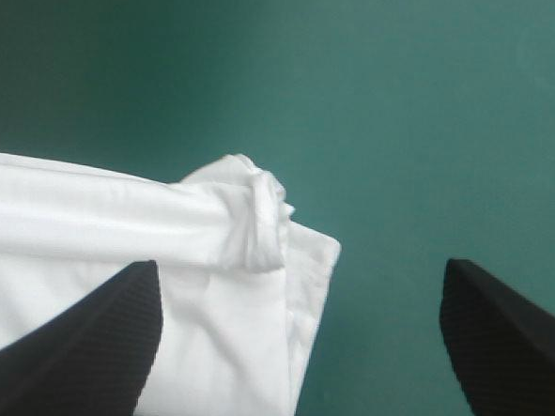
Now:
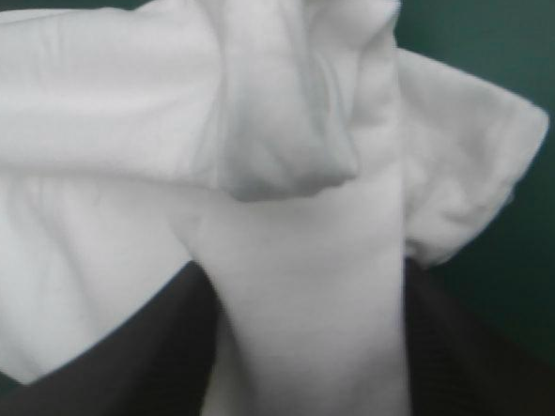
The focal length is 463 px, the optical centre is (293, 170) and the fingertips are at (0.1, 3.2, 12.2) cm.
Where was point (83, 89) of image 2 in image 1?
[142, 221]
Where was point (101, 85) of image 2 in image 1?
[153, 221]
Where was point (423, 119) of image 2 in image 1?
[295, 247]
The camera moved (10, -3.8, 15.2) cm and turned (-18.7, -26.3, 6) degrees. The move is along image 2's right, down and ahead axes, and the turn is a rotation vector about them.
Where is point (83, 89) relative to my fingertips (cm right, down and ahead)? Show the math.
Match in image 1: (142, 221)
Lens distortion: small
With the camera's turn undone = (142, 221) rotated by (18.7, 26.3, -6) degrees = (359, 71)
Disparity in x = 359 - 83 = 276 px
Pixels from centre = 359 - 293 = 66 px
Depth = (focal length × move right - pixels from centre × move ahead) / disparity = (463 × 10 - 66 × 15.2) / 276 = (4630 - 1003.2) / 276 = 3626.8 / 276 = 13.1 cm
Right of the camera = (x - centre x) × depth / focal length = (83 - 293) × 13.1 / 463 = -5.9 cm
Down from the camera = (y - centre y) × depth / focal length = (89 - 170) × 13.1 / 463 = -2.3 cm
From the fingertips = (right, down, depth) - fingertips = (-5.9, -2.3, 13.1) - (0.1, 3.2, 12.2) = (-6.0, -5.5, 0.9) cm
Between the fingers? no
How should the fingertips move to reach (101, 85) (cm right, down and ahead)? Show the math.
Match in image 1: (153, 221)
Lens distortion: small
With the camera's turn undone = (153, 221) rotated by (18.7, 26.3, -6) degrees = (369, 69)
Disparity in x = 369 - 101 = 268 px
Pixels from centre = 369 - 293 = 76 px
Depth = (focal length × move right - pixels from centre × move ahead) / disparity = (463 × 10 - 76 × 15.2) / 268 = (4630 - 1155.2) / 268 = 3474.8 / 268 = 13.0 cm
Right of the camera = (x - centre x) × depth / focal length = (101 - 293) × 13.0 / 463 = -5.4 cm
Down from the camera = (y - centre y) × depth / focal length = (85 - 170) × 13.0 / 463 = -2.4 cm
From the fingertips = (right, down, depth) - fingertips = (-5.4, -2.4, 13.0) - (0.1, 3.2, 12.2) = (-5.5, -5.6, 0.8) cm
Between the fingers? no
